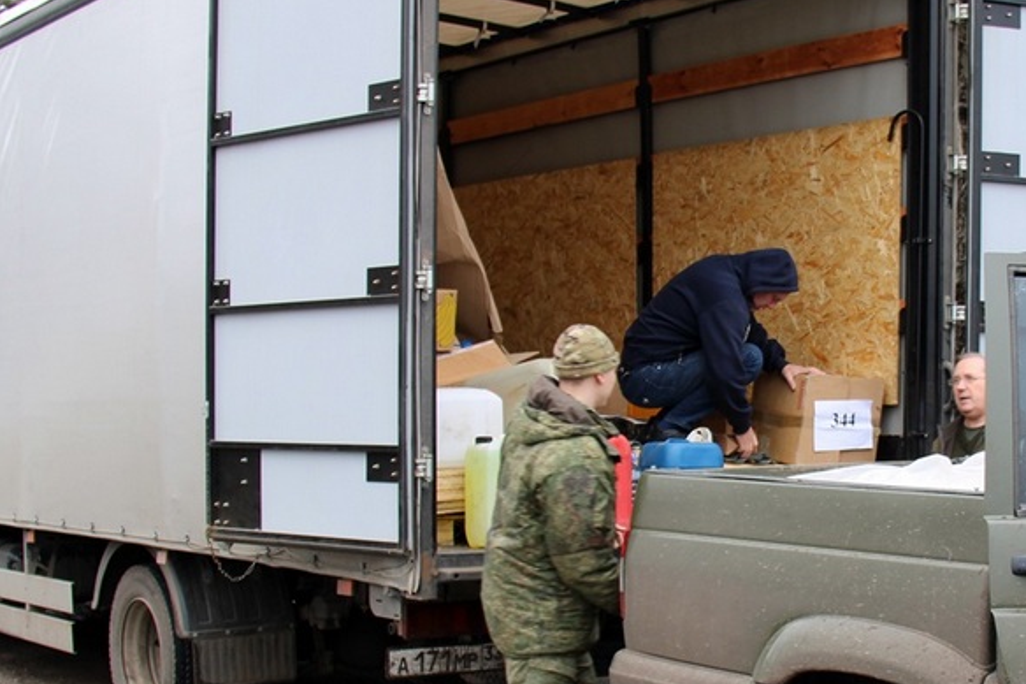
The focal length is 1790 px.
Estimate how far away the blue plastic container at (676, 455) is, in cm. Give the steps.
Edges: (639, 454), (723, 453)
Real size ≈ 31.0 cm
Size in the image = sqrt((723 - 639)^2 + (454 - 453)^2) = 84 px
Depth = focal length * real size / size in the image = 1790 * 31.0 / 84 = 660.6 cm
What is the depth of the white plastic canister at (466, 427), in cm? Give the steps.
Edges: (460, 386), (460, 466)
Real size ≈ 30.0 cm
Size in the image = 466 - 386 = 80 px
Depth = focal length * real size / size in the image = 1790 * 30.0 / 80 = 671.2 cm
